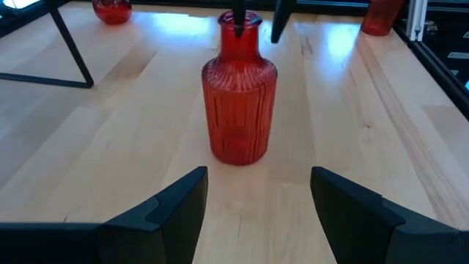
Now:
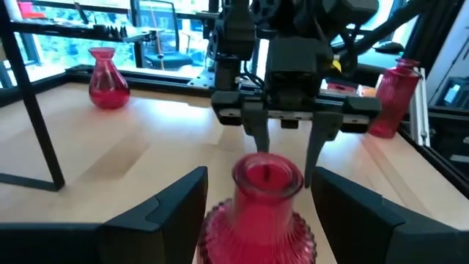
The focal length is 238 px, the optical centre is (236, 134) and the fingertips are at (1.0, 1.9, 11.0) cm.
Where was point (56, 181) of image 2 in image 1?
[87, 81]
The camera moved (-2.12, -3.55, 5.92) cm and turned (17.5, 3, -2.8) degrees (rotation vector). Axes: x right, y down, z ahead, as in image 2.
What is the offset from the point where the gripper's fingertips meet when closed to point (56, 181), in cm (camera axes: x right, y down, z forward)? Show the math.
Match in image 1: (87, 81)
Lens distortion: small, but the parallax is too slight for a reliable depth
Depth by eye ≈ 24.2 cm
Right of the camera ≈ -18.6 cm
Down from the camera ≈ 4.9 cm
Offset = (right, down, depth) - fingertips = (-18.6, 4.9, 24.2) - (1.0, 1.9, 11.0) = (-19.6, 3.0, 13.2) cm
Between the fingers? no
